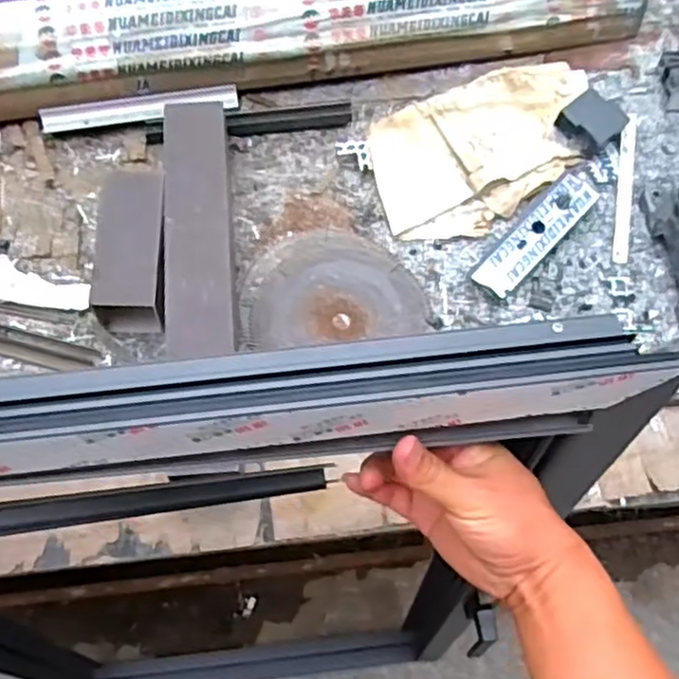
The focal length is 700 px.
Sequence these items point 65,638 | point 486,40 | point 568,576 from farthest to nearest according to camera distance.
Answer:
point 65,638
point 486,40
point 568,576

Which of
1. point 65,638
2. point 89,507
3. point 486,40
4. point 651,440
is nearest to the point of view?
point 89,507

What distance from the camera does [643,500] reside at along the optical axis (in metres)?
0.821

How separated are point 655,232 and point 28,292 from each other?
0.848 meters

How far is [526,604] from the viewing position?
426 millimetres

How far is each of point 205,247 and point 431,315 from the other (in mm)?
305

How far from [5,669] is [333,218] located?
0.989 meters

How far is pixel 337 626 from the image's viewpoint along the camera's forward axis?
138.9cm

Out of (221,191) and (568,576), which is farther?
(221,191)

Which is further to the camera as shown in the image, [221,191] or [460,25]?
[460,25]

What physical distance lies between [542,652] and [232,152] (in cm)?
83.6

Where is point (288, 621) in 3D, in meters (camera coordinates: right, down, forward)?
(-0.106, 0.587, 1.394)

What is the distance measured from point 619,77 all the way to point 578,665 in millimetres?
962

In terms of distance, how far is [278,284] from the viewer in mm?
965

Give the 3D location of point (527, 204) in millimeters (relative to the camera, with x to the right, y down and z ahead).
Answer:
(262, -184, 1008)

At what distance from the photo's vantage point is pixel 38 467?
0.408 meters

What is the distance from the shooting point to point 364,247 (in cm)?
100.5

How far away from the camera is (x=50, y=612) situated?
1369 mm

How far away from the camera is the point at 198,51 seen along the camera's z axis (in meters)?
1.012

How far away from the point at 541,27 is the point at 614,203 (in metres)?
0.281

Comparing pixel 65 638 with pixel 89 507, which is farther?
pixel 65 638

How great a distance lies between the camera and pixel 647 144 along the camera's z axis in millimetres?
1053

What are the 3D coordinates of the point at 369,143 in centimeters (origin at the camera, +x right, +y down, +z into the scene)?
(4.3, -28.1, 106.1)
